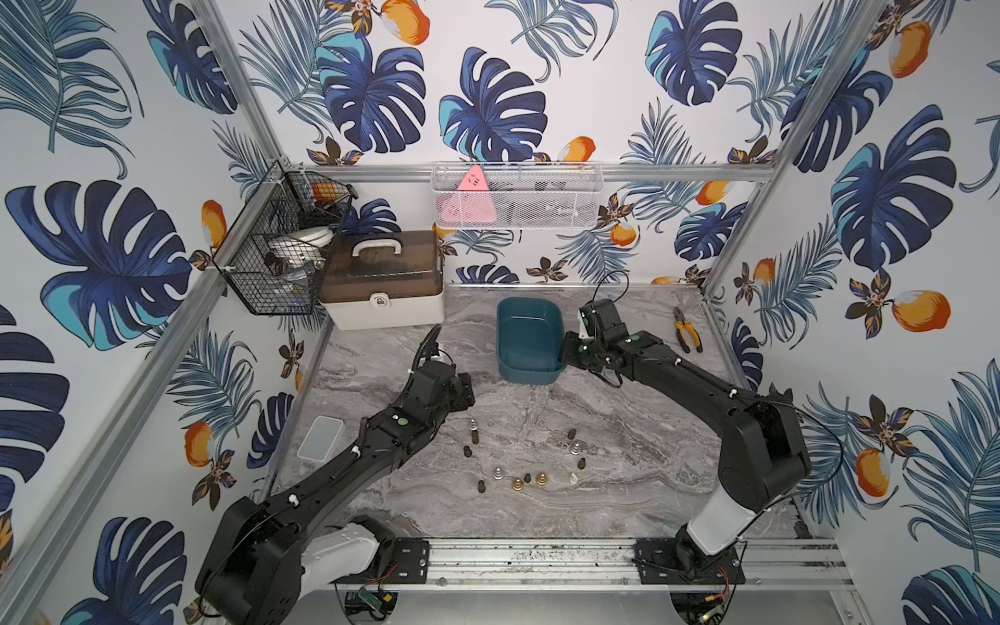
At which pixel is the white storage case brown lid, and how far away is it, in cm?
(384, 279), 103.2 cm
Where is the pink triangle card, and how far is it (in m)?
(476, 210), 0.900 m
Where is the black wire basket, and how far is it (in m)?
(275, 248), 0.816 m
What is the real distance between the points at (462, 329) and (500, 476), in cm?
44.2
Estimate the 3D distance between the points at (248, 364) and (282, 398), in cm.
16.1
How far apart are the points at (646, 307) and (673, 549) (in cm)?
67.1
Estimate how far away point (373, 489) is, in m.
0.854
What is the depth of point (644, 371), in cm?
61.8
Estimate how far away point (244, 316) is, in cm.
79.2
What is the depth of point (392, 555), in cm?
69.9
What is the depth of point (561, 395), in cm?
99.7
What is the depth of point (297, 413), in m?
1.015
